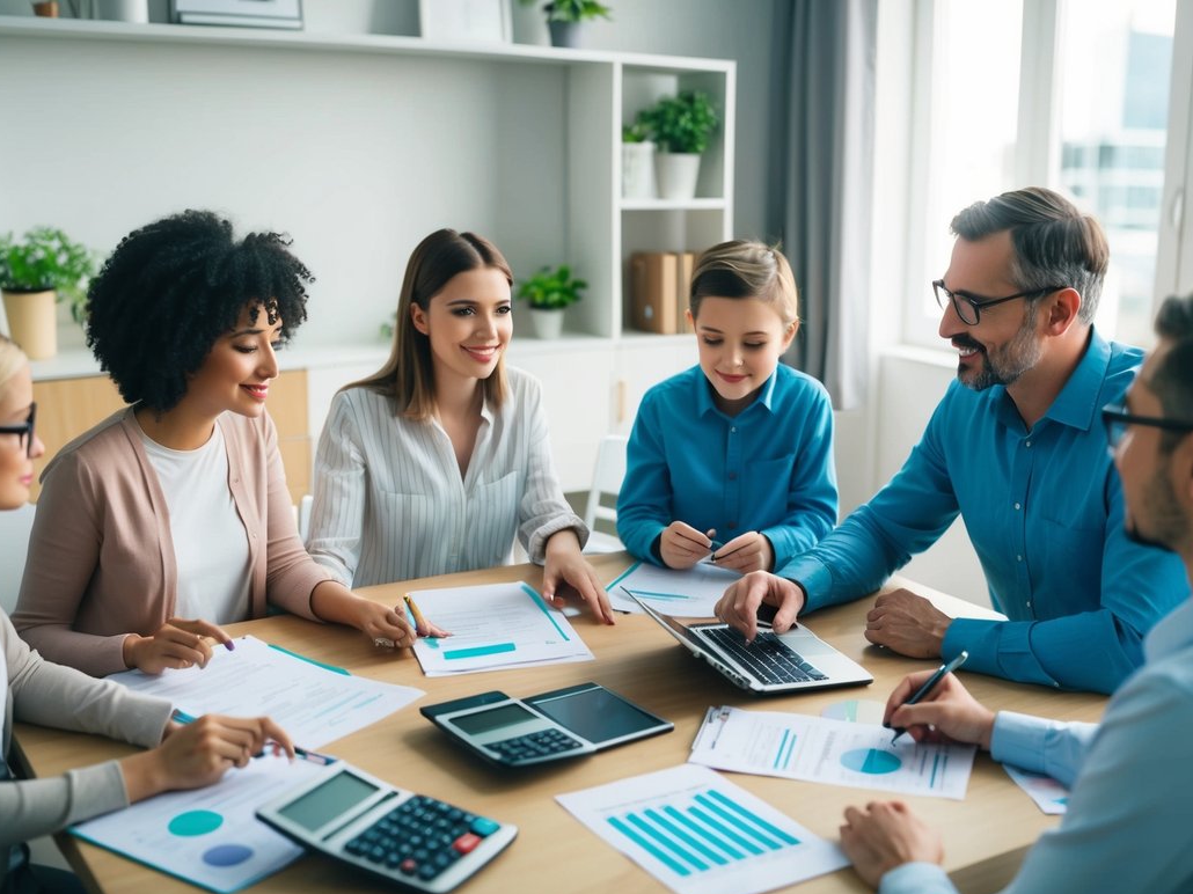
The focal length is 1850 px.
What's the distance from my viewpoint to the black-framed glasses near (1128, 419), in feet?
Answer:
Roughly 4.8 feet.
Which of the calculator near (388, 830) or the paper with bar chart near (277, 693) is the shorter distance from the camera?
Answer:
The calculator.
I'd like to know the distance between the eyeglasses near (975, 303) and the paper with bar chart near (277, 693). [feet]
Answer:
Roughly 2.9 feet.
the paper with pie chart near (831, 752) or the eyeglasses near (975, 303) nearer to camera
Answer:
The paper with pie chart.
